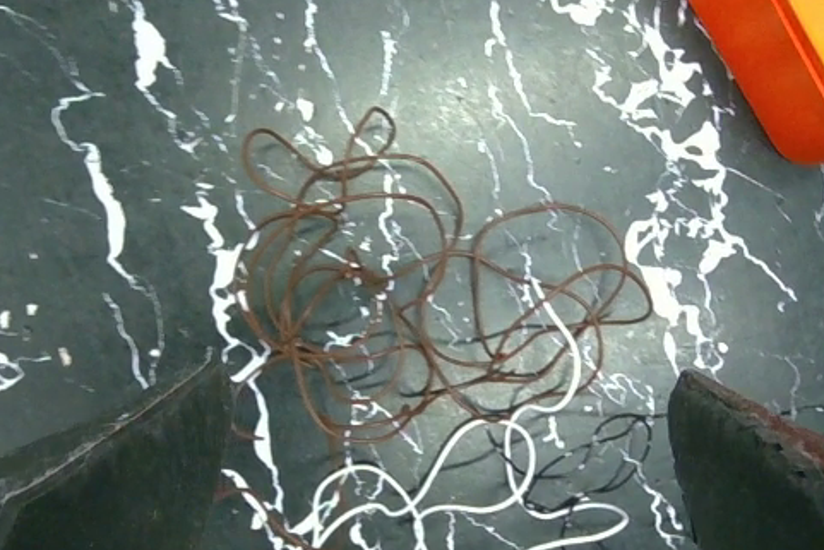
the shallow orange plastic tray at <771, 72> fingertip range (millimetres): 244
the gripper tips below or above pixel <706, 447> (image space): above
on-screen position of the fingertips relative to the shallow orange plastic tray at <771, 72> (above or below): below
